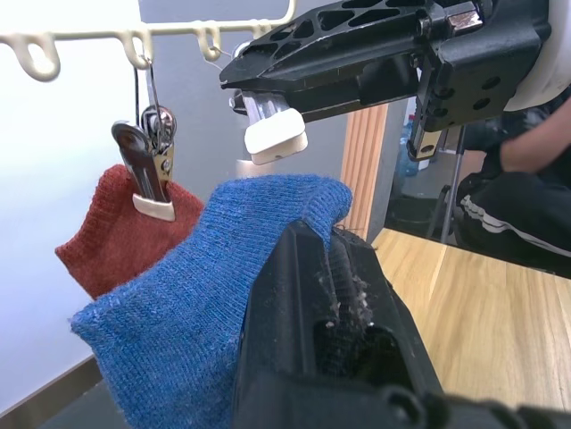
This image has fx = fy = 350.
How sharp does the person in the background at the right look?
The person in the background looks blurry.
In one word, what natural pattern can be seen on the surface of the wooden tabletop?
Grain
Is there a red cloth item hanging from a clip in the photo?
Yes, a red cloth item is hanging from a clip on the left.
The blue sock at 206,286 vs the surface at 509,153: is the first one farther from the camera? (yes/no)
no
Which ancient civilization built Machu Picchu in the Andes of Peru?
Machu Picchu was built by the Inca civilization.
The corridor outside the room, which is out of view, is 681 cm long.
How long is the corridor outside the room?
681 cm
